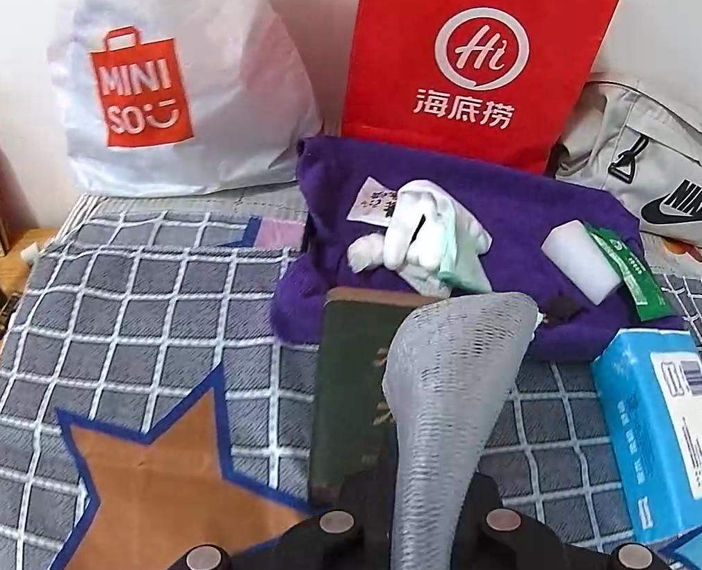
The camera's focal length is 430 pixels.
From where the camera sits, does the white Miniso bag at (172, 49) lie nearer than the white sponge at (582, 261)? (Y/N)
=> Y
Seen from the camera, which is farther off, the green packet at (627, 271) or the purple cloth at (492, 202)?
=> the purple cloth
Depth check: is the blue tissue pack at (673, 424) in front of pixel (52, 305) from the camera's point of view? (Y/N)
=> Y
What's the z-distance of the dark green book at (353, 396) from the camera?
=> roughly 21.1 centimeters
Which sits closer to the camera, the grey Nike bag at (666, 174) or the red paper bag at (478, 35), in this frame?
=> the red paper bag
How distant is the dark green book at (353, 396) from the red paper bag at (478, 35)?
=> roughly 31.8 centimeters
